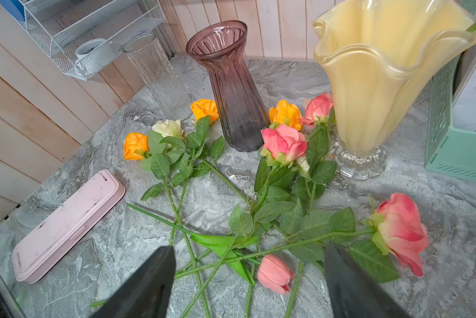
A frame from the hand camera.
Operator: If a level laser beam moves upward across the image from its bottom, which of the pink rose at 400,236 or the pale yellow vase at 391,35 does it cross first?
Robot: The pink rose
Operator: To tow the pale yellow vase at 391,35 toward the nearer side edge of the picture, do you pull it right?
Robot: Yes
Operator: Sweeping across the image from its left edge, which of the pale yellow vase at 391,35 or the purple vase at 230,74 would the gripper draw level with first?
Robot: The purple vase
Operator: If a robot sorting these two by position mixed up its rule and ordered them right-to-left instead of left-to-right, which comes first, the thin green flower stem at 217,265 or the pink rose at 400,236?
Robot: The pink rose
